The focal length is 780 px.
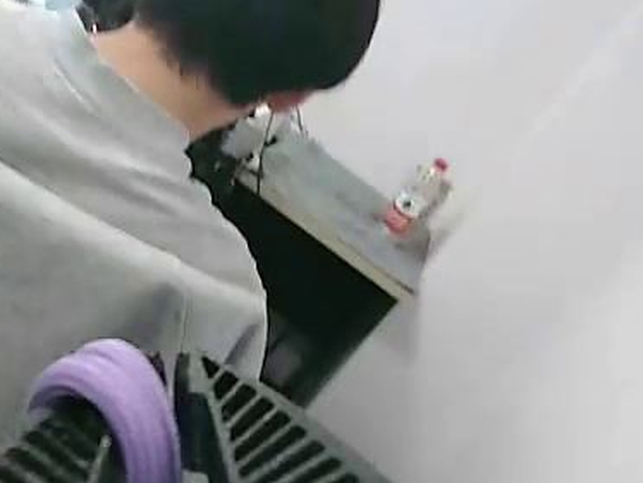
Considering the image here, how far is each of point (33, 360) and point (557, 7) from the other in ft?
5.640

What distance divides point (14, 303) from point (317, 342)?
1.420 m

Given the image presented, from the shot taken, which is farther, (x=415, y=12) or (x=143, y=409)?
(x=415, y=12)

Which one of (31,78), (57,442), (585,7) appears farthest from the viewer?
(585,7)

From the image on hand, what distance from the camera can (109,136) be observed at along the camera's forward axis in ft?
2.099

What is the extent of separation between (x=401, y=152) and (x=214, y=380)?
6.596 feet

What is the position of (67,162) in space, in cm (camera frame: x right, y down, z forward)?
(-20.4, -6.4, 61.0)

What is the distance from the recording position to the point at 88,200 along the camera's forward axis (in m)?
0.621

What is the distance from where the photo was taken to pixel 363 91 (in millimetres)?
2085

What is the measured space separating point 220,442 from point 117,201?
1.804 ft

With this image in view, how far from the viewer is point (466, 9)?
1.999 meters

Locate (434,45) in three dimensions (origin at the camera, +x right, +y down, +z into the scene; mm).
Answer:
(283, -498, 2030)

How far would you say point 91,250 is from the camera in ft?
1.883

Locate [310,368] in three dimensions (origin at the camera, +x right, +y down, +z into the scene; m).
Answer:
(-0.029, 0.321, 1.980)

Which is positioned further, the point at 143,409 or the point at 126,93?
the point at 126,93

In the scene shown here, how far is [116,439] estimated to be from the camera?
0.112 meters

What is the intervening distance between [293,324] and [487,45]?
33.34 inches

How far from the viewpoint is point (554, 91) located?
6.605 feet

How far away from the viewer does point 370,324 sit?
1.924m

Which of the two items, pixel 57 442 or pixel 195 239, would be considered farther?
pixel 195 239

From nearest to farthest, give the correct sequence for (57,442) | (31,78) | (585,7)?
1. (57,442)
2. (31,78)
3. (585,7)

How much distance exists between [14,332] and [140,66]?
251 millimetres

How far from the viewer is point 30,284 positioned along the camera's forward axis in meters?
0.571
